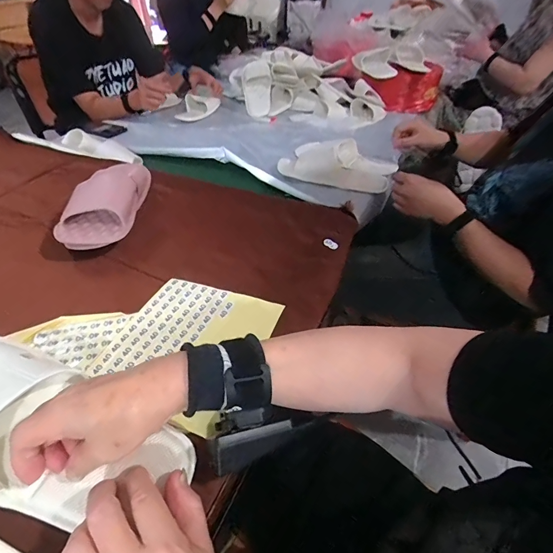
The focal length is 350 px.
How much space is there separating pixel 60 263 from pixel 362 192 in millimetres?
641

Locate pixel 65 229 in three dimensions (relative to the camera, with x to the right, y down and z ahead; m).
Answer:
(-0.296, -0.066, 0.496)

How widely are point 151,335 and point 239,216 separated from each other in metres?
0.25

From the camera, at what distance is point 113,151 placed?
85.6 centimetres

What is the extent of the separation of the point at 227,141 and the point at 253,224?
61.8 centimetres

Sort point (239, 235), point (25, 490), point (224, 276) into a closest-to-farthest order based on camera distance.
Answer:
point (25, 490), point (224, 276), point (239, 235)

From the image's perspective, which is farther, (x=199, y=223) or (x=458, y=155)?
(x=458, y=155)

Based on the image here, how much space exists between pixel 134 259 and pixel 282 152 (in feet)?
2.17

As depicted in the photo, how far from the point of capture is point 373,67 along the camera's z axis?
1341 mm

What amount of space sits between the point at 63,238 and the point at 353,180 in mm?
648

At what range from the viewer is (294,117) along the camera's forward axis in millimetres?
1238

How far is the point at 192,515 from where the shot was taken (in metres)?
0.25

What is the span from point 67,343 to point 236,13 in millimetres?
2211

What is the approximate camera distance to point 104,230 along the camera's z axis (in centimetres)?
49.6

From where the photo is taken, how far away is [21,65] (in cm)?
149.4

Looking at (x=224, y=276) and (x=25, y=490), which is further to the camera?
(x=224, y=276)

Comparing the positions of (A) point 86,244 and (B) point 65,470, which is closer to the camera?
(B) point 65,470

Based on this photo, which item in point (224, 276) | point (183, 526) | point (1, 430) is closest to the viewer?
point (183, 526)

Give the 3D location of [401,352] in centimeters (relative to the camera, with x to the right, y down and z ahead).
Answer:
(10.9, 6.6, 30.7)

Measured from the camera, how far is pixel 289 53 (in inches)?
60.77

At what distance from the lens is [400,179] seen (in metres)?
0.71

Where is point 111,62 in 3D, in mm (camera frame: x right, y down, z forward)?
(-711, -924, 1524)

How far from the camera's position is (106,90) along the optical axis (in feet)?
5.13
